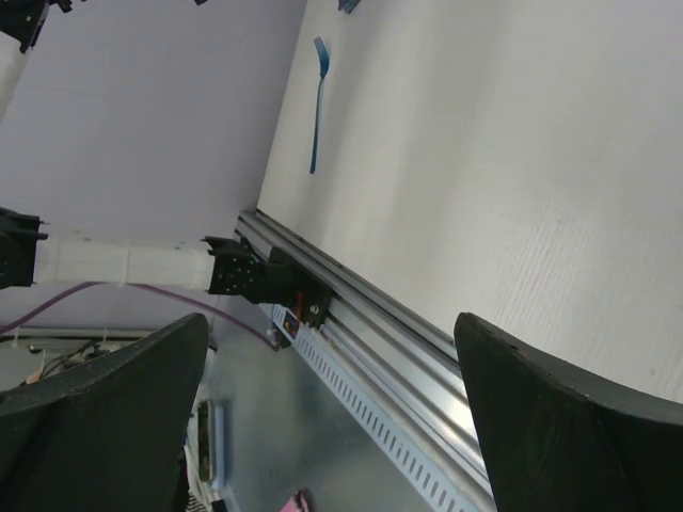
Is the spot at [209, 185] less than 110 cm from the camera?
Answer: Yes
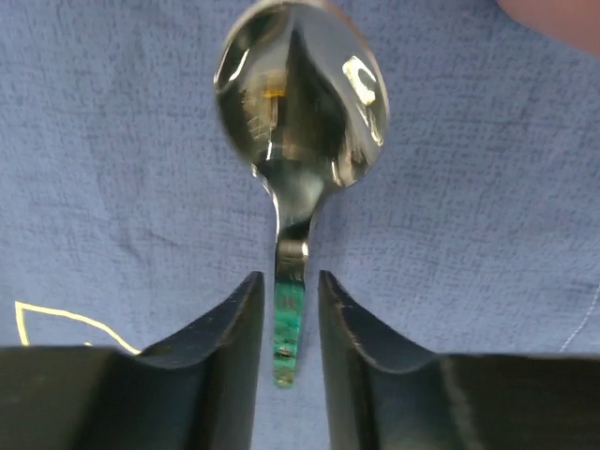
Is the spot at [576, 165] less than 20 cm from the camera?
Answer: Yes
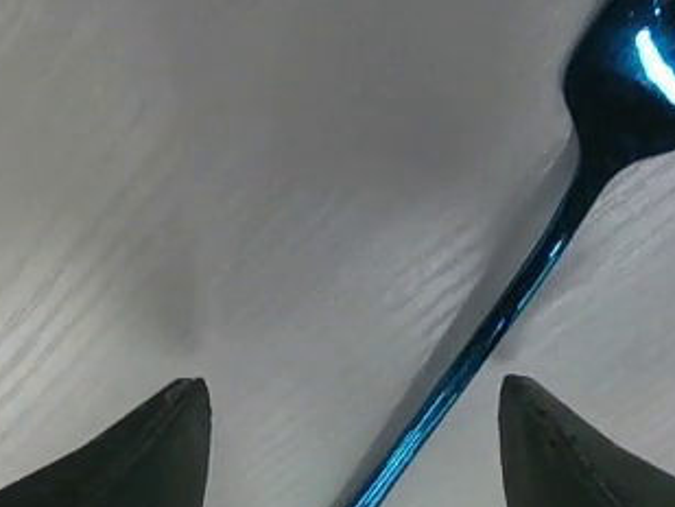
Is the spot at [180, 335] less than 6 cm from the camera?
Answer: No
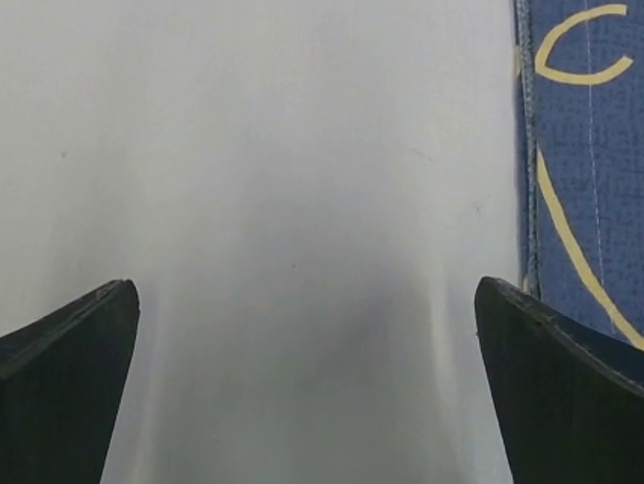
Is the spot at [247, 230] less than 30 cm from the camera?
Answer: Yes
